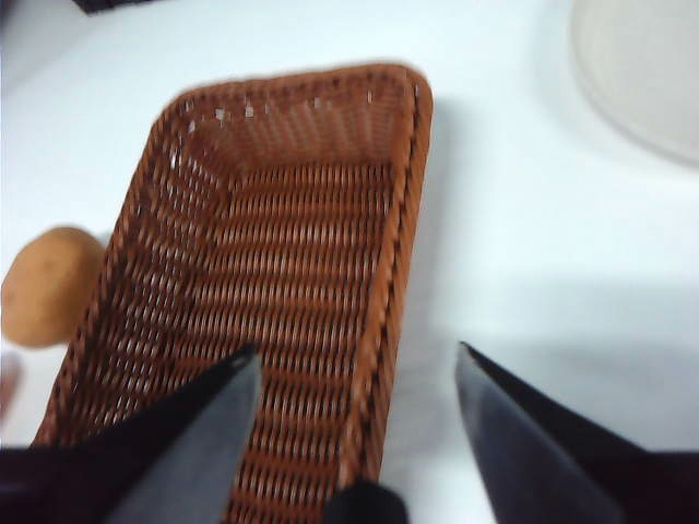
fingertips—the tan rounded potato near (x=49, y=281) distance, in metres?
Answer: About 0.290 metres.
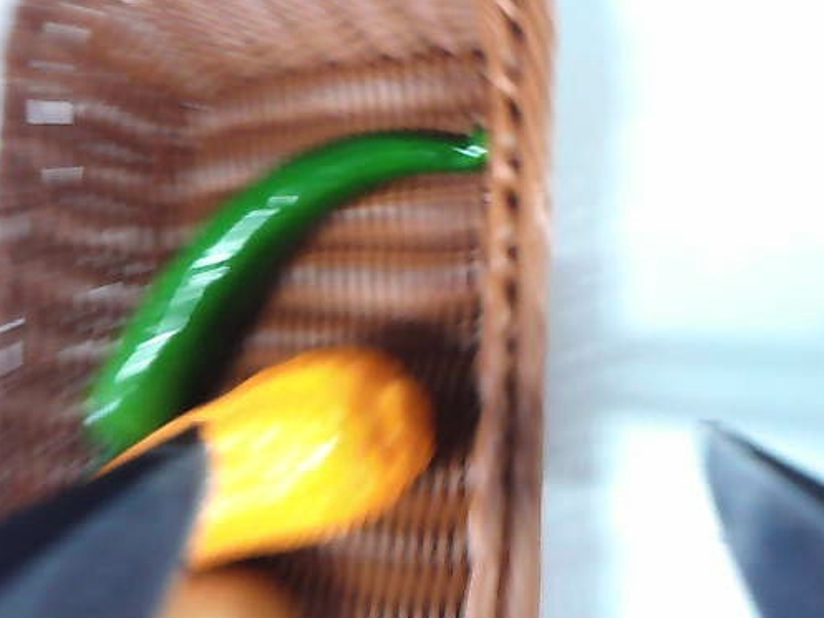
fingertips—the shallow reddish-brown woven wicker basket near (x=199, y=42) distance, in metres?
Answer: About 0.201 metres.
